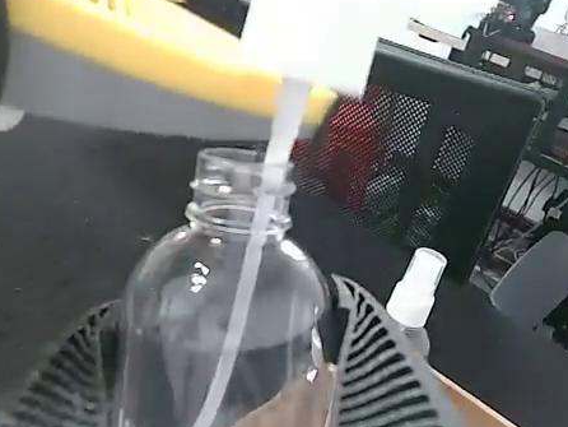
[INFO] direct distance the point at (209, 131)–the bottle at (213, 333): 3.9 cm
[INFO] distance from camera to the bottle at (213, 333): 10.6 cm
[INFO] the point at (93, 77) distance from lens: 10.3 cm
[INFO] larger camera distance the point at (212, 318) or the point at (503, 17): the point at (503, 17)
